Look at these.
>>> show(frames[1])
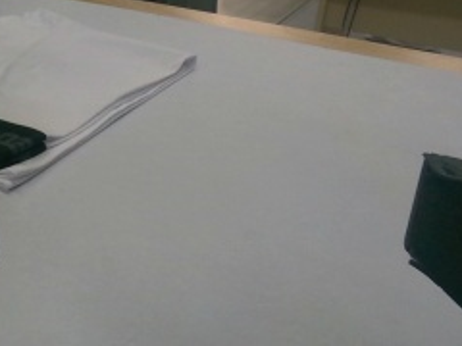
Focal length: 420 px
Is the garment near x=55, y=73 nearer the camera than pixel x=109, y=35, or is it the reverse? the garment near x=55, y=73
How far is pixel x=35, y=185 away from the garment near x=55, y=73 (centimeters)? 15 cm
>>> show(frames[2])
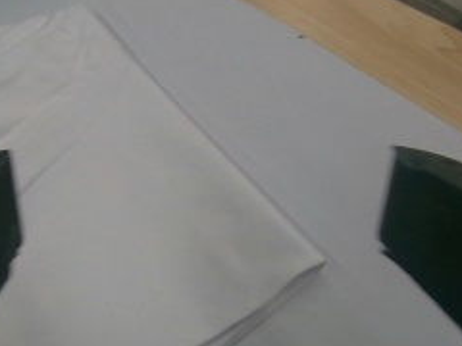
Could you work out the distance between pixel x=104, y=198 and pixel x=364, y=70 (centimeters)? 19 cm
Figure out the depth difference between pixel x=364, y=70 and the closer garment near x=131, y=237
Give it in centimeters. 11 cm
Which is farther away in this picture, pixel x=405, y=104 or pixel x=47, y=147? pixel x=405, y=104
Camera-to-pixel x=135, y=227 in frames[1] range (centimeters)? 22 cm
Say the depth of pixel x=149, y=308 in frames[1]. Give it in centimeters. 18 cm
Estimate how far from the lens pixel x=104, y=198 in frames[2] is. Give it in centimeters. 20 cm
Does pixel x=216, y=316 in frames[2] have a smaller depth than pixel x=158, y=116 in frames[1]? yes
